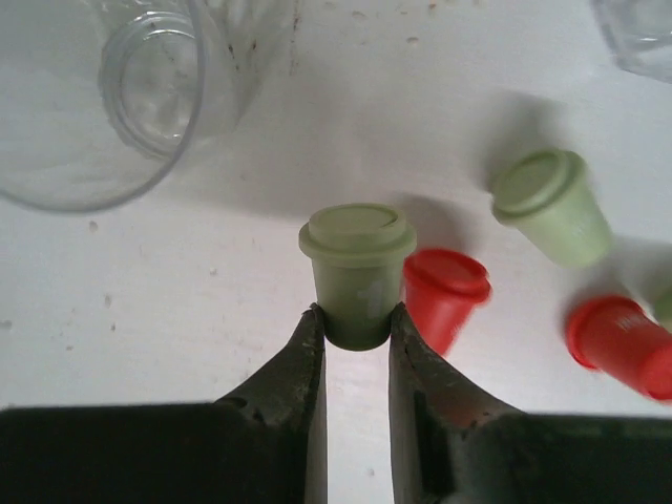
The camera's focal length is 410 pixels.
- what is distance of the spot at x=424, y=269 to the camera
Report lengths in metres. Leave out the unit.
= 0.162
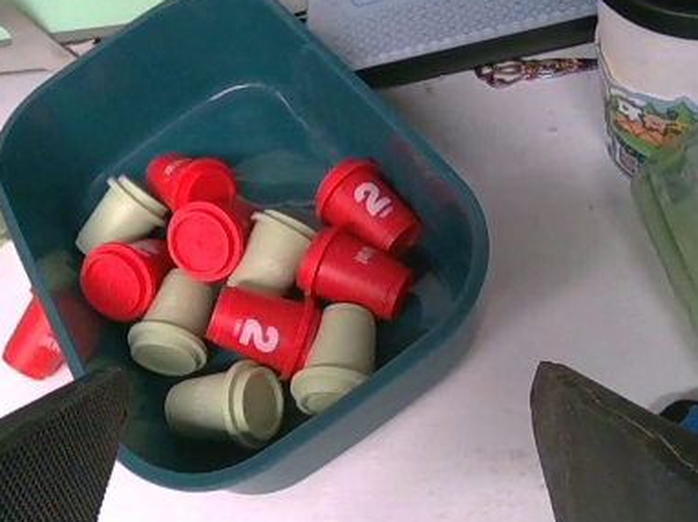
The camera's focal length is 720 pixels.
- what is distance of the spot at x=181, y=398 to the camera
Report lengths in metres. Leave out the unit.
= 0.295
